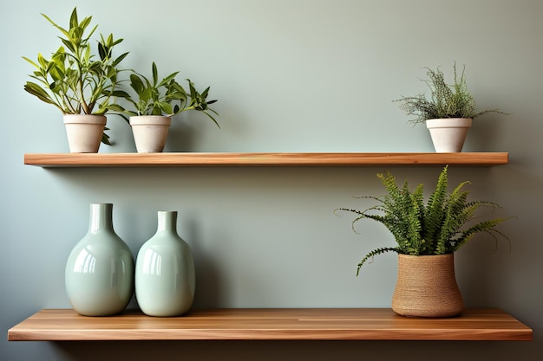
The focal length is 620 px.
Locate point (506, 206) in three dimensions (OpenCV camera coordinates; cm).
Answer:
(77, 9, 203)

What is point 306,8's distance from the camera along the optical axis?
2039mm

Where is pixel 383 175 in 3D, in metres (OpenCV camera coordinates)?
(0.37, -0.02, 2.04)

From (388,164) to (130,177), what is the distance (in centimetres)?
83

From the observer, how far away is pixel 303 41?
204 centimetres

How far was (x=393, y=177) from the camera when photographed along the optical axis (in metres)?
1.96

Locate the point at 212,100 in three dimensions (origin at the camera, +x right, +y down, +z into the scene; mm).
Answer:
(-191, -261, 2021)

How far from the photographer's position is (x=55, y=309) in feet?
6.62

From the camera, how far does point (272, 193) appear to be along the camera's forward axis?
2037 mm

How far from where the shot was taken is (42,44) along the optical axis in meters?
2.03

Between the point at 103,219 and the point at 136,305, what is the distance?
311 mm

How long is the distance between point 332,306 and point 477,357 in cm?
49

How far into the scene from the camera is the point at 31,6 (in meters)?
2.03

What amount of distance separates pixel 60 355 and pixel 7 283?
291mm

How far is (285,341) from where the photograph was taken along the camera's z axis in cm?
201

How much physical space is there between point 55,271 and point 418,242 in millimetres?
1160

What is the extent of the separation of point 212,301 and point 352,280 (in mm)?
463

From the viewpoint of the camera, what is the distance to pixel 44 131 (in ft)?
6.65
